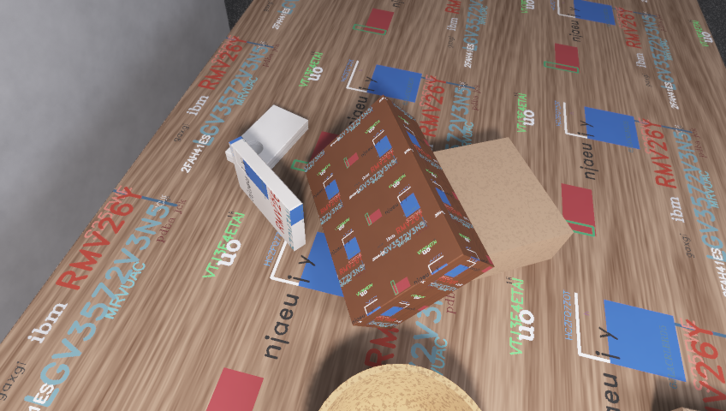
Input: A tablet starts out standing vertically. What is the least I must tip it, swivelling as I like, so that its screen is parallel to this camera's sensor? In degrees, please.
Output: 54°.
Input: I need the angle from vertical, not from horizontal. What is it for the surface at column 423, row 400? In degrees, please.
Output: 12°.
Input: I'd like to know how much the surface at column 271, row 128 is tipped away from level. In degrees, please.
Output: 0°.
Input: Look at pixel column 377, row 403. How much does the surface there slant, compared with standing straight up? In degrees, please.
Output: 89°.
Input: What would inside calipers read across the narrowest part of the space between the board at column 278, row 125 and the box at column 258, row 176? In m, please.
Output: 0.008 metres.
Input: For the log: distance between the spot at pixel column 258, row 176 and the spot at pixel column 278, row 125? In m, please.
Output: 0.104 metres.
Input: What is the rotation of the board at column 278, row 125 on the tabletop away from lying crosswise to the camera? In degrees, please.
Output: 61°.
